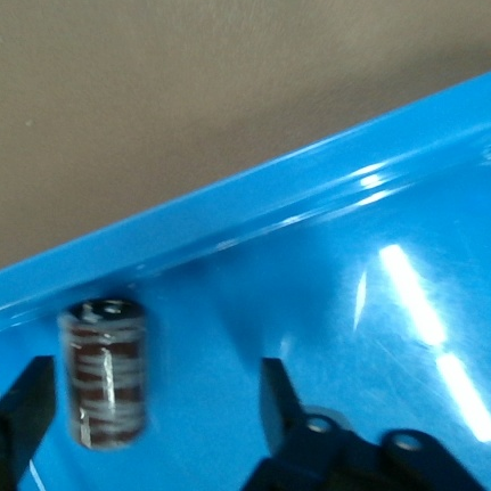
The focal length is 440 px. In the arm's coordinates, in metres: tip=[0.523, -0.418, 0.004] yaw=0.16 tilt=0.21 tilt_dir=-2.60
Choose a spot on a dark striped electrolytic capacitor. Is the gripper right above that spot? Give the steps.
Dark striped electrolytic capacitor: pixel (107, 371)
Going straight down, the gripper lands at: (162, 378)
Error right in the picture ≈ -0.013 m
Error up in the picture ≈ 0.013 m
Picture right, in the arm's axes = (cos(yaw), sin(yaw)) = (cos(0.16), sin(0.16)) = (0.987, 0.159)
Picture up, in the arm's axes = (-sin(yaw), cos(yaw)) = (-0.159, 0.987)
Move = error right × picture right + error up × picture up = -0.013 × (0.987, 0.159) + 0.013 × (-0.159, 0.987) = (-0.015, 0.011) m
New position = tip + move = (0.523, -0.418) + (-0.015, 0.011) = (0.508, -0.407) m
Distance to move = √((-0.015)² + 0.011²) = 0.019 m
Lined up (within 0.02 m)? 0.019 < 0.02, so yes
